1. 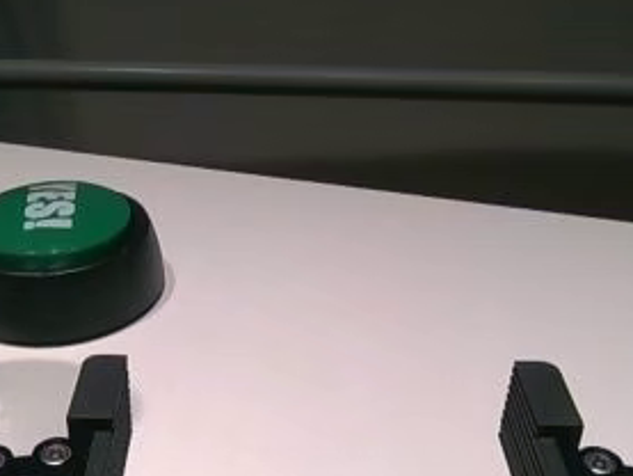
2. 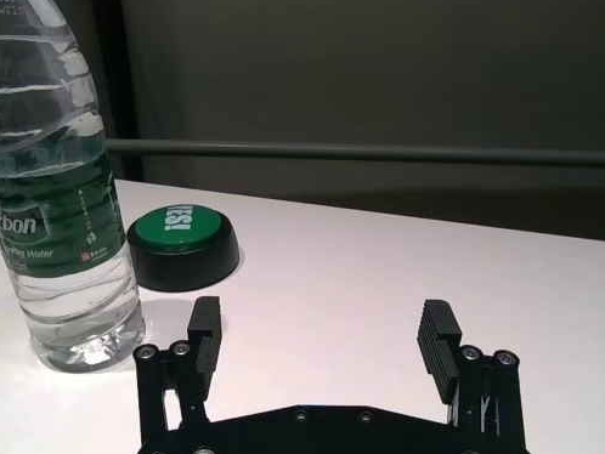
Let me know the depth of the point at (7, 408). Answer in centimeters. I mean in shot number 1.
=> 29.3 cm.
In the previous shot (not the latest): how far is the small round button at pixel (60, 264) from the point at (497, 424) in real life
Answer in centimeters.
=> 15.9 cm.
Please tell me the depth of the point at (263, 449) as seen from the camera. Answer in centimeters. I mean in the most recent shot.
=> 10.2 cm.
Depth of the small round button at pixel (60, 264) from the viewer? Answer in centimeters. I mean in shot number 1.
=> 31.3 cm.
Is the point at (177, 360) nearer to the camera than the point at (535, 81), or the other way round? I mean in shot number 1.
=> The point at (177, 360).
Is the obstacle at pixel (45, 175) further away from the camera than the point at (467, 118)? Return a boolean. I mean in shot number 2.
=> False
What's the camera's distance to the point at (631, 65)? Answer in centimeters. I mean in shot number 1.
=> 87.5 cm.
